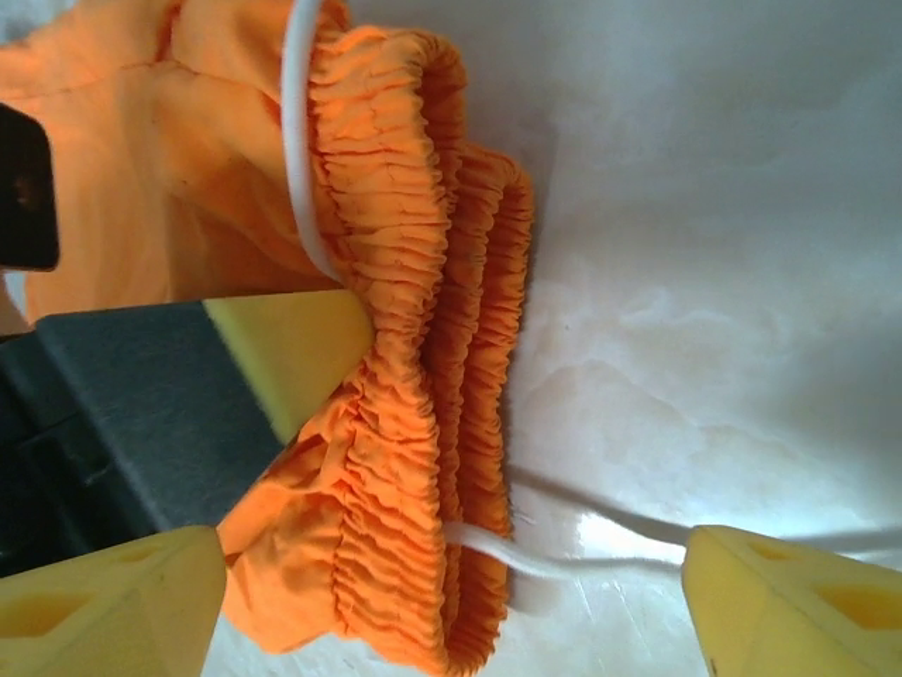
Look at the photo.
Query: In the gripper's frame, what's the up/down move from the current aim to the white drawstring @ x=299, y=155? Say it as you would aloud.
Result: Six centimetres up
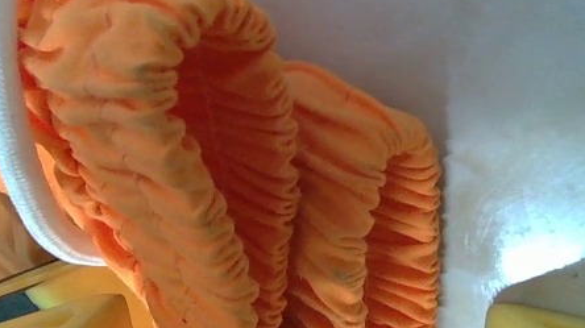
Query: In the gripper's frame, what's the up/down move from the current aim to the gathered waistband @ x=287, y=239? Say it as you would aloud.
Result: Two centimetres up
